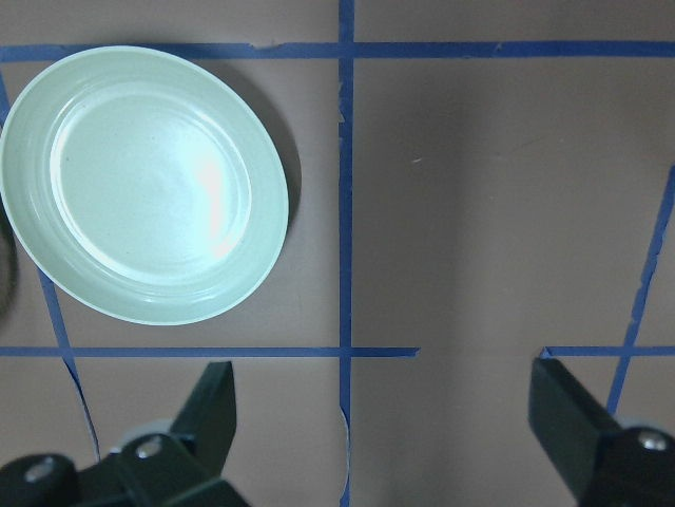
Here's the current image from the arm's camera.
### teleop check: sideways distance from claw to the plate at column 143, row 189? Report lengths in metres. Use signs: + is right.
-0.162

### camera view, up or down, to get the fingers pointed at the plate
up

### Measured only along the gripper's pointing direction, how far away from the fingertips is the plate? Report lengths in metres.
0.206

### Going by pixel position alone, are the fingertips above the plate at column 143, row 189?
no

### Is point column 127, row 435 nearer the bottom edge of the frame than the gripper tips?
yes

